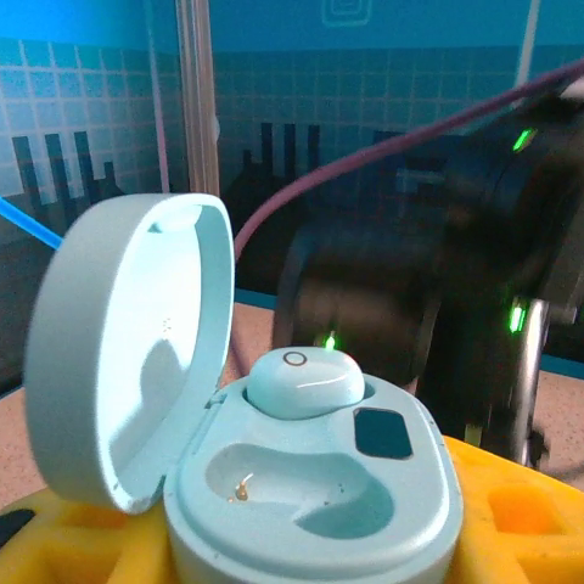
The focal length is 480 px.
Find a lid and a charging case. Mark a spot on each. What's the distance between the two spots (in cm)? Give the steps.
Lid: at (166, 331), depth ≈ 8.0 cm
Charging case: at (344, 495), depth ≈ 6.2 cm
Gap in the image plane ≈ 3.5 cm
Depth gap = 8.0 - 6.2 = 1.8 cm
Distance = √(gap in the image plane² + depth gap²) = √(3.5² + 1.8²) = 3.9 cm
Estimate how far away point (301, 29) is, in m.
0.692
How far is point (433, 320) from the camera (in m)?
0.192
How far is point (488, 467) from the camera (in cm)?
7.1
